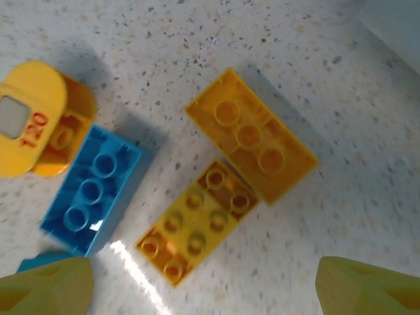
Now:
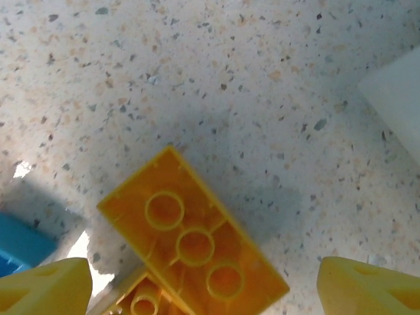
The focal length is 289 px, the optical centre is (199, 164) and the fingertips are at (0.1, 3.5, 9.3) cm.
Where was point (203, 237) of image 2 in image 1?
[255, 130]
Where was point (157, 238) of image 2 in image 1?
[223, 133]
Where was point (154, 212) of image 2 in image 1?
[220, 114]
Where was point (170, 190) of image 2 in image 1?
[230, 98]
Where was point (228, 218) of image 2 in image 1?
[271, 114]
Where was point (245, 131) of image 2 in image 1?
[281, 69]
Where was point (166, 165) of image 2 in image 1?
[228, 81]
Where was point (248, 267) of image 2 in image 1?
[289, 151]
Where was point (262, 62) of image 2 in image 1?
[290, 21]
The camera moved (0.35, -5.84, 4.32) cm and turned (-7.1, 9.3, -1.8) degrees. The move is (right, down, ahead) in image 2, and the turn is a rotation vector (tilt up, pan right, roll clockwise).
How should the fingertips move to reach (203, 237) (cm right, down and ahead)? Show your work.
Match in image 1: (255, 130)
Lens distortion: small
With the camera's turn undone = (255, 130) rotated by (7.1, -9.3, 1.8) degrees = (210, 95)
Shift in y = 95 - 237 = -142 px
Pixels from centre = 95 - 164 = -69 px
Depth = (focal length · move down - pixels from centre · move ahead) / shift = (289 · (-5.84) - (-69) · 4.32) / (-142) = (-1687.76 - (-298.08)) / (-142) = -1389.68 / (-142) = 9.8 cm
Right of the camera = (x - centre x) · depth / focal length = (203 - 199) · 9.8 / 289 = 0.1 cm
Down from the camera = (y - centre y) · depth / focal length = (237 - 164) · 9.8 / 289 = 2.5 cm
From the fingertips = (right, down, depth) - fingertips = (0.1, 2.5, 9.8) - (0.1, 3.5, 9.3) = (0.0, -1.0, 0.5) cm
Between the fingers? maybe
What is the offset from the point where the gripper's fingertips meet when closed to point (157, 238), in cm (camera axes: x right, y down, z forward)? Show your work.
Match in image 1: (223, 133)
Lens distortion: small
With the camera's turn undone = (223, 133) rotated by (7.1, -9.3, 1.8) degrees = (178, 96)
Shift in y = 96 - 238 = -142 px
Pixels from centre = 96 - 164 = -68 px
Depth = (focal length · move down - pixels from centre · move ahead) / shift = (289 · (-5.84) - (-68) · 4.32) / (-142) = (-1687.76 - (-293.76)) / (-142) = -1394 / (-142) = 9.8 cm
Right of the camera = (x - centre x) · depth / focal length = (157 - 199) · 9.8 / 289 = -1.4 cm
Down from the camera = (y - centre y) · depth / focal length = (238 - 164) · 9.8 / 289 = 2.5 cm
From the fingertips = (right, down, depth) - fingertips = (-1.4, 2.5, 9.8) - (0.1, 3.5, 9.3) = (-1.5, -1.0, 0.5) cm
Between the fingers? maybe
